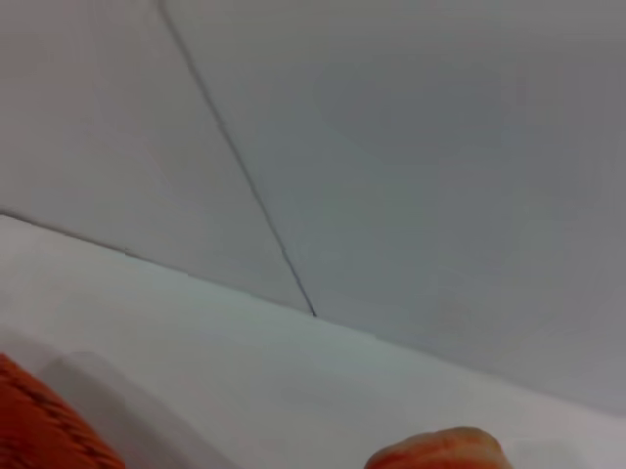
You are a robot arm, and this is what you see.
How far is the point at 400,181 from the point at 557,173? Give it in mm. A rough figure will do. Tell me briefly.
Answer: Around 66 mm.
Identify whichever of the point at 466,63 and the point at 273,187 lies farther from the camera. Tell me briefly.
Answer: Farther: the point at 273,187
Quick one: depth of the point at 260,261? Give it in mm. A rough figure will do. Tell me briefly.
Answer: 389 mm.
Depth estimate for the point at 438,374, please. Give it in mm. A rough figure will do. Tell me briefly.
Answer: 371 mm from the camera.
